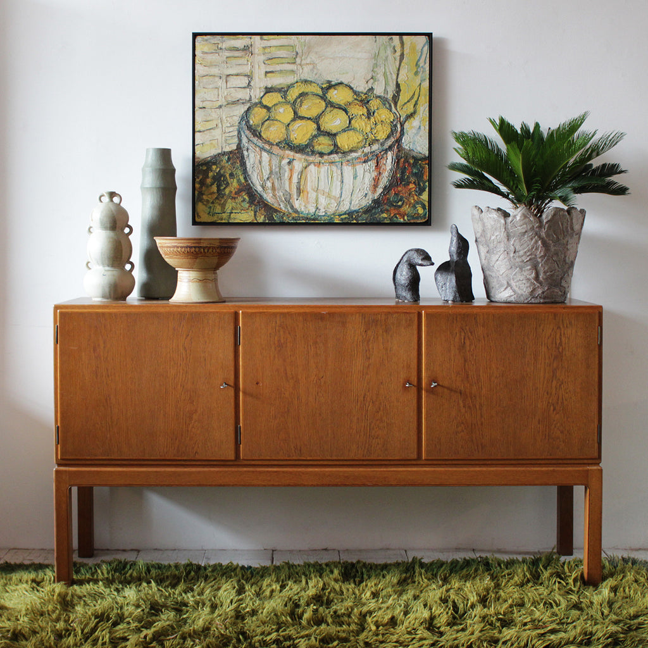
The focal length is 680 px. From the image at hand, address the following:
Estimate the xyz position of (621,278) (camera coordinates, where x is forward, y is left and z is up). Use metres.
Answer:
(2.60, -1.13, 0.17)

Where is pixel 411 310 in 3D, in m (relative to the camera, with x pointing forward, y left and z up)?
(2.14, -0.27, 0.04)

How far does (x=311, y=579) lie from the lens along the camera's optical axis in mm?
2279

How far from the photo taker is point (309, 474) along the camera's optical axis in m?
2.17

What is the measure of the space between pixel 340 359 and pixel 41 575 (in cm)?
124

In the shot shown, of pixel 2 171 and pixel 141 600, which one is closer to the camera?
pixel 141 600

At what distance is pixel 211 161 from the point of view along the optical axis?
8.33ft

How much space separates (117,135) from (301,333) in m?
1.10

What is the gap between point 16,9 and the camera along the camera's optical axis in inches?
99.5

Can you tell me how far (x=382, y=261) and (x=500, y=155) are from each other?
1.90ft

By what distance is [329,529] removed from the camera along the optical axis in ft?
8.62

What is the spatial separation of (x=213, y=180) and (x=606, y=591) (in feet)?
6.34

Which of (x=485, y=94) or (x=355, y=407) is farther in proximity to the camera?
(x=485, y=94)

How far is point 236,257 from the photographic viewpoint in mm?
2605

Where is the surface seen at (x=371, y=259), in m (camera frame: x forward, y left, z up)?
(2.60, -0.18, 0.25)

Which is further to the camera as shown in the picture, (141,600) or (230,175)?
(230,175)

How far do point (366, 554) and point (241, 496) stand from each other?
1.71 ft

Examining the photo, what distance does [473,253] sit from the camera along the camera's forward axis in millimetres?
2590

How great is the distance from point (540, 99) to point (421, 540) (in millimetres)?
1728

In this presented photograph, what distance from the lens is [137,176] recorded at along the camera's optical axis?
101 inches

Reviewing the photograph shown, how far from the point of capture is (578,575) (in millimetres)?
2242
